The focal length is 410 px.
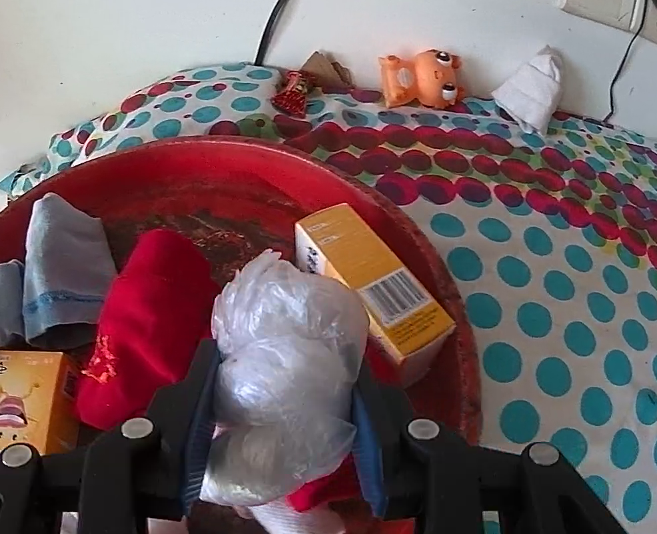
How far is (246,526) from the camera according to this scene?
0.515ft

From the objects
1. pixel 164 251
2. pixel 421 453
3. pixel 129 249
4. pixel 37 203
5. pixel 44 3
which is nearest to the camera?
pixel 421 453

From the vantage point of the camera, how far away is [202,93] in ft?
1.10

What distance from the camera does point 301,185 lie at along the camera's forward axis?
268 millimetres

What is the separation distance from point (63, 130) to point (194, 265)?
0.45m

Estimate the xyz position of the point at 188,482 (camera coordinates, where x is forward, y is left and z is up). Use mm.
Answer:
(68, 26, -42)

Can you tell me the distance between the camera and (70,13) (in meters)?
0.33

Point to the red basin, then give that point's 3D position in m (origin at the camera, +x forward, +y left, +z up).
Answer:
(186, 175), at (0.284, 0.105, 0.068)

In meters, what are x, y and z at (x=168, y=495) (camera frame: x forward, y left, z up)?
(0.062, 0.027, -0.042)

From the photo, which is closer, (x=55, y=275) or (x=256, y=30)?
(x=55, y=275)

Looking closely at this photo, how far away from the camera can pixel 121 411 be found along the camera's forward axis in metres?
0.16

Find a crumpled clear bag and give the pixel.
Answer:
(285, 353)

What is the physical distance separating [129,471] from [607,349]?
0.26 m

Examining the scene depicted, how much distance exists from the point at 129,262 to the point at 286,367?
0.13m

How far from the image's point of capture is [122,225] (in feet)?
0.88

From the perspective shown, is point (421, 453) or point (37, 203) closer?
point (421, 453)

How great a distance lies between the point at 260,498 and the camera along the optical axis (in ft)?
0.29

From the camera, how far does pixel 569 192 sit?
0.973 feet

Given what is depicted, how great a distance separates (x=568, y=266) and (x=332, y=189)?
17.4cm
